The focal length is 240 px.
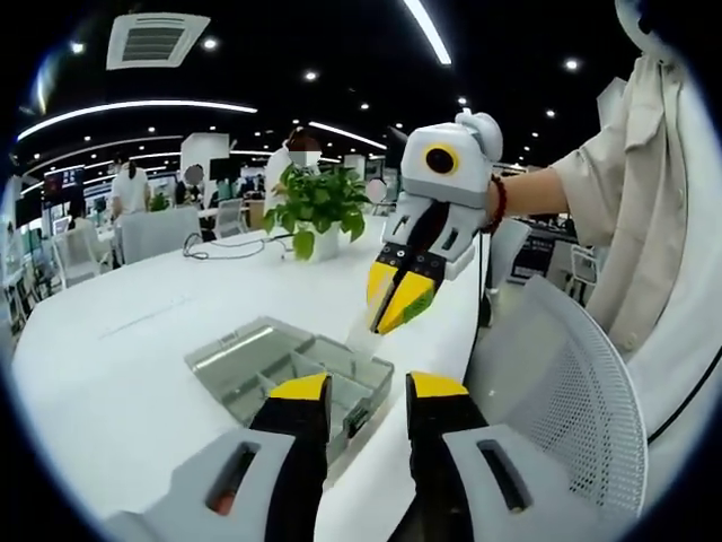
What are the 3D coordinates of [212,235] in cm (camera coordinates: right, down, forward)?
(-194.0, -43.6, 252.4)

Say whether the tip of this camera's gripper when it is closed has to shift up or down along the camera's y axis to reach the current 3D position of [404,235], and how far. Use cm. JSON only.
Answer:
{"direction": "up", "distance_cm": 8.6}

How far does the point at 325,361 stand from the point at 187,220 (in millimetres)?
1170

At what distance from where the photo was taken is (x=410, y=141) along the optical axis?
170 mm

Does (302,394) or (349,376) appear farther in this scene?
(349,376)

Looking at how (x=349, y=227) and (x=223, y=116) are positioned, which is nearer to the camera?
(x=349, y=227)

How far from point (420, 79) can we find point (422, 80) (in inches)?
2.07

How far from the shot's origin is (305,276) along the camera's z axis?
630 millimetres

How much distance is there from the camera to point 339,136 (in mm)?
5372

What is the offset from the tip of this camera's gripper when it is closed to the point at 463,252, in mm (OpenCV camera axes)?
(68, -72, 51)

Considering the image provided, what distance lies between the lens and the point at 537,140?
404.0 centimetres

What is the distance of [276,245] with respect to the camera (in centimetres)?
94.5

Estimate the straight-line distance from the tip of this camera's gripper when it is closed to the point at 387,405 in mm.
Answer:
169

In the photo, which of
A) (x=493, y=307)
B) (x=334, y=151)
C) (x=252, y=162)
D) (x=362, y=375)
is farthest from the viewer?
(x=334, y=151)

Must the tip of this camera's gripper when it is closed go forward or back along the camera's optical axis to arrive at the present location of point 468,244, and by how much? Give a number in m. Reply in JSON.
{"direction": "forward", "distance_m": 0.054}

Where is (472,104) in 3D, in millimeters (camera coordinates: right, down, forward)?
(2062, -3239, 3489)

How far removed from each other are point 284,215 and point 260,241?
1.337 ft

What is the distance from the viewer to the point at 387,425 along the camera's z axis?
22.1 cm

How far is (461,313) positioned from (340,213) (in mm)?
453

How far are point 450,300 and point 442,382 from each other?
460mm

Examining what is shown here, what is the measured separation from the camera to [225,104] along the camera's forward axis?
9.933ft

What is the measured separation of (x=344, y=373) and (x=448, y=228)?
22.4 cm

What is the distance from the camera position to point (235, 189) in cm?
338.9

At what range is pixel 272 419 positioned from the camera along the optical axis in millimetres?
65

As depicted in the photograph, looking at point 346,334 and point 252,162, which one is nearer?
point 346,334

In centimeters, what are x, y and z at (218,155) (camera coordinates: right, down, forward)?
(-348.1, -269.1, 431.1)

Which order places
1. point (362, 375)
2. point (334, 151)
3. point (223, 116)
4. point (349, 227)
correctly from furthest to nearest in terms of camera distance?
point (334, 151) → point (223, 116) → point (349, 227) → point (362, 375)
